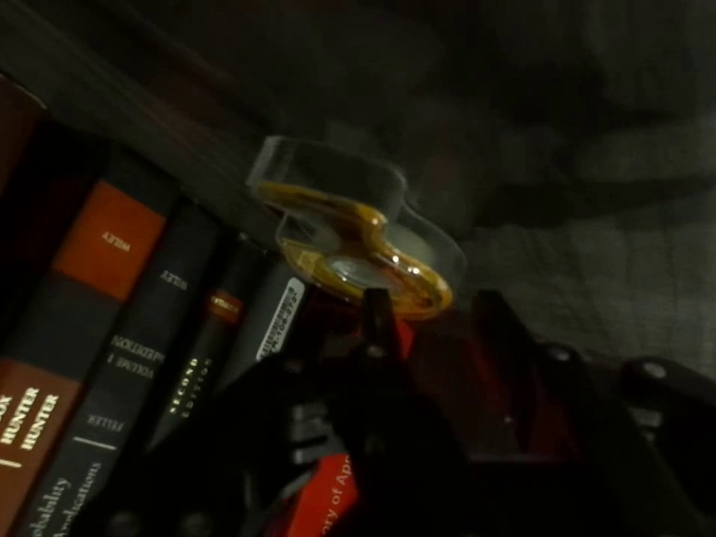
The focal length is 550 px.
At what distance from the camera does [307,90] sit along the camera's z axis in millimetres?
129

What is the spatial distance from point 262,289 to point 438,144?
0.466ft

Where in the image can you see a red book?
[323, 488]

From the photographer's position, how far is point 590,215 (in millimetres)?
136

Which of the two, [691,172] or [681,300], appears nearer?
[691,172]

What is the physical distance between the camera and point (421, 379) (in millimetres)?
290

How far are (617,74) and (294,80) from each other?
0.223 feet

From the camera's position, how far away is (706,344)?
186 mm

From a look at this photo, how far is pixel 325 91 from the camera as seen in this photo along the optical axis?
0.127 meters

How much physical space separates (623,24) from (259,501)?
102 millimetres

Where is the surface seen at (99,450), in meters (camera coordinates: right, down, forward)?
(-0.098, 0.069, 0.204)

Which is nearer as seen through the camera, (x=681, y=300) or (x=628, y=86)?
(x=628, y=86)

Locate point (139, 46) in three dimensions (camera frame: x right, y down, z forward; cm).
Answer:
(-5.6, -5.7, 13.8)

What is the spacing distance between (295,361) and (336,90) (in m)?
0.062

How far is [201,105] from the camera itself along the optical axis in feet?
0.508

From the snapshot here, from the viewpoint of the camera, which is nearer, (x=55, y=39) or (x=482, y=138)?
(x=482, y=138)

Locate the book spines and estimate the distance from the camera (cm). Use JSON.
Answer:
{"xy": [33, 403], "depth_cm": 18.3}

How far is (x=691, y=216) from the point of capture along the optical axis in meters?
0.124

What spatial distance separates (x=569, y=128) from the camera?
0.360 ft
